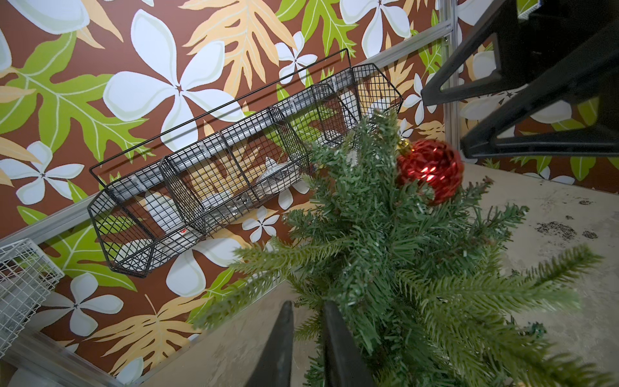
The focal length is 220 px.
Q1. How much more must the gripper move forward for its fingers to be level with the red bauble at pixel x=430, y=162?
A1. 10.2 cm

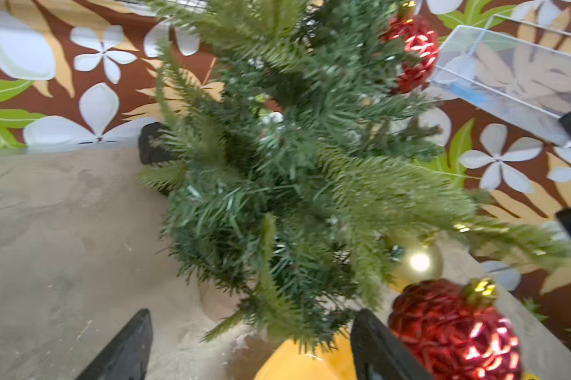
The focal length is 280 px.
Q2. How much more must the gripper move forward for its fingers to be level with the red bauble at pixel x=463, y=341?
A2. 1.8 cm

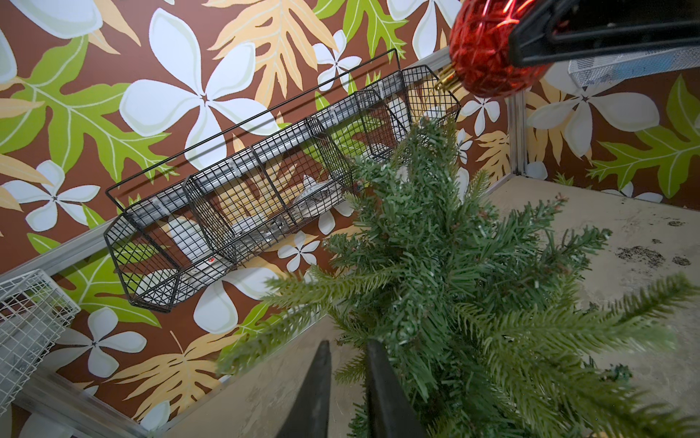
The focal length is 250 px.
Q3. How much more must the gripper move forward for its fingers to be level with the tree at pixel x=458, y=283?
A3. 8.6 cm

